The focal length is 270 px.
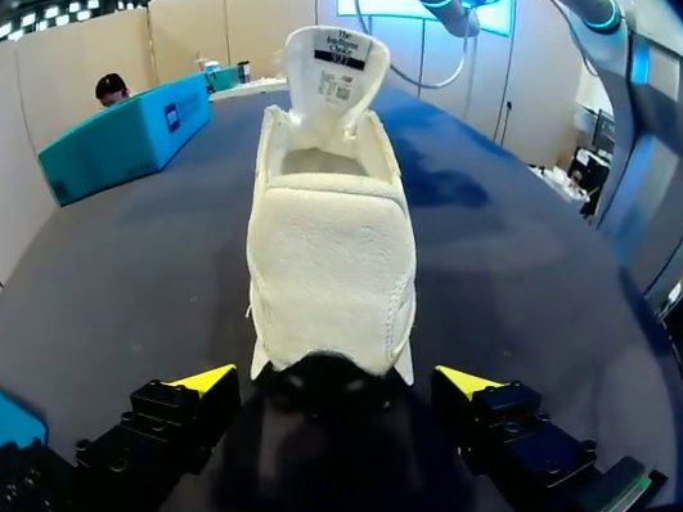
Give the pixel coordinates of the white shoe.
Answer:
(328, 263)

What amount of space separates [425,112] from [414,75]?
1601mm

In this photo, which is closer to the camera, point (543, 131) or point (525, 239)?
point (525, 239)

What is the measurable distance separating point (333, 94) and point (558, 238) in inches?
11.32

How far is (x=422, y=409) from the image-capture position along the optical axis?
131mm

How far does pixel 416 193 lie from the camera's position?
293mm

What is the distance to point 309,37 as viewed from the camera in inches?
5.17

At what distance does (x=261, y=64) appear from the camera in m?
1.810

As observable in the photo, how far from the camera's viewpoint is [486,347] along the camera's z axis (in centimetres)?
15.7

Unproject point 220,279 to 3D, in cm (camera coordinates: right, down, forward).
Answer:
(-9.6, 1.8, 20.1)

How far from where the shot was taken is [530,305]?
18.1 centimetres

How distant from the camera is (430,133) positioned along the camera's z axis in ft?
1.539

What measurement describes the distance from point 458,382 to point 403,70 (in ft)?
7.445

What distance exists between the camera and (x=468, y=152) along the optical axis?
1.342 ft

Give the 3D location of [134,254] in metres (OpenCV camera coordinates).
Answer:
(-0.216, -0.005, 0.225)

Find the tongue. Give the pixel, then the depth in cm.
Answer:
(333, 70), 14.9 cm

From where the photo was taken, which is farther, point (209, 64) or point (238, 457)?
point (209, 64)

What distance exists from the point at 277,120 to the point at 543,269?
0.257 metres

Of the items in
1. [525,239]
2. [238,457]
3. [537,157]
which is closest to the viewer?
[238,457]
